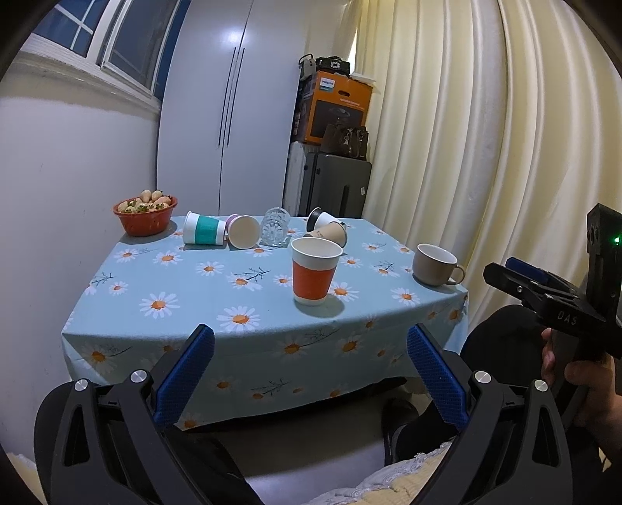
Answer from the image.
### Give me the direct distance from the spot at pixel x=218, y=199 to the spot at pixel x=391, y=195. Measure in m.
I get 1.24 metres.

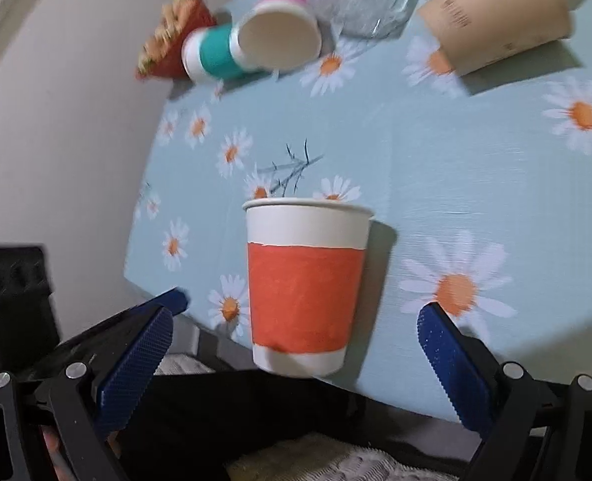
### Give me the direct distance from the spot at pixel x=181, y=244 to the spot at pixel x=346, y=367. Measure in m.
I get 0.24 metres.

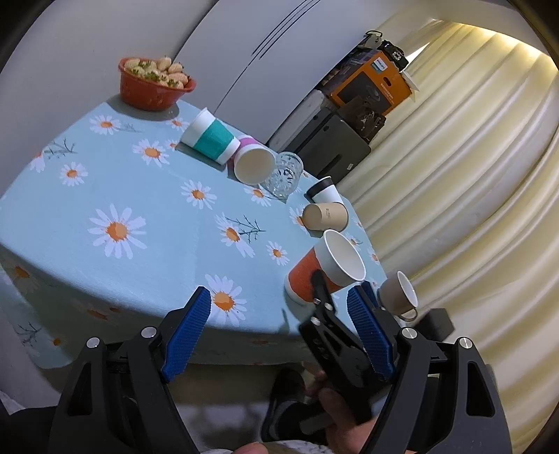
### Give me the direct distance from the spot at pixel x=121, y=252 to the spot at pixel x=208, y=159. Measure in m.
I get 0.25 metres.

